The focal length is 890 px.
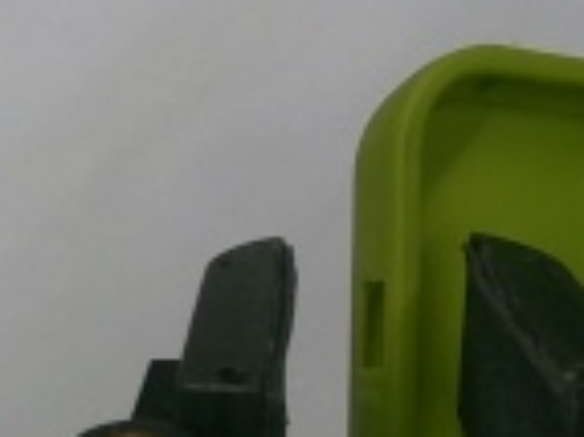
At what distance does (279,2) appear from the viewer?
1.108 feet

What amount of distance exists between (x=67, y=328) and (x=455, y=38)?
169mm

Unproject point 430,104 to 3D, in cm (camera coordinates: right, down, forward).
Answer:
(1.7, -1.4, 10.7)

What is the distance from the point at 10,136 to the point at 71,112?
0.02m

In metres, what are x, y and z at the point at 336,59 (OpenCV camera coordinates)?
(0.016, -0.057, 0.321)

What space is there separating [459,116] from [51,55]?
25.0 cm

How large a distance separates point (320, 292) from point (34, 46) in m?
0.15

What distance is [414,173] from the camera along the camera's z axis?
10.4 centimetres

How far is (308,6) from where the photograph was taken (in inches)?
13.21

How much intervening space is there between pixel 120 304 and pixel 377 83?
0.386 ft

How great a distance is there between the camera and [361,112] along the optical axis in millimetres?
308

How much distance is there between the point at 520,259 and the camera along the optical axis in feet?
0.29

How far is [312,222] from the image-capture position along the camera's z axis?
0.940 ft

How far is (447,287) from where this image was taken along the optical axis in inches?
4.44

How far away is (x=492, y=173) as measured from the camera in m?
0.12

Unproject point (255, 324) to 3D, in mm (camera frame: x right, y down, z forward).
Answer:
(-4, 10, 85)

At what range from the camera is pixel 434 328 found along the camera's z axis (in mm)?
111
